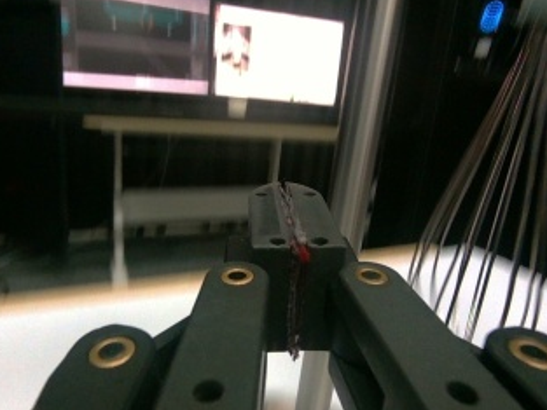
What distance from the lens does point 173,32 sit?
146.5 cm

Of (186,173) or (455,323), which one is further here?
(186,173)

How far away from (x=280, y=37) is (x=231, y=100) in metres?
0.345

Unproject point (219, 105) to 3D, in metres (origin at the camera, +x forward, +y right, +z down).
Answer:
(1.633, -0.237, -0.431)

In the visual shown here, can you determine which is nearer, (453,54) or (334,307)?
(334,307)

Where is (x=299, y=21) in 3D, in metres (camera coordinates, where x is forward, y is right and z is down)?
(1.671, 0.112, -0.805)

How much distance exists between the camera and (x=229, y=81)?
161.7 centimetres

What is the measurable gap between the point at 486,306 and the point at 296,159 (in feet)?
5.385

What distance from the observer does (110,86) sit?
1.411 m

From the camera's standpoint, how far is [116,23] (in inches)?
53.57

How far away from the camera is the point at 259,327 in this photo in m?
0.060

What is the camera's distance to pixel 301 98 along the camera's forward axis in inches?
70.17

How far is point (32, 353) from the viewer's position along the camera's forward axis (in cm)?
31.4

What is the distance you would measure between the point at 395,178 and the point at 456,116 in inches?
12.82

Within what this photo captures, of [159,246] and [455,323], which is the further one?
[159,246]

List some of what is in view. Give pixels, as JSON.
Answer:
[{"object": "whisk", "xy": [505, 185]}]

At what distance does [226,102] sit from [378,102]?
1550 millimetres

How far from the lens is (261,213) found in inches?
3.84
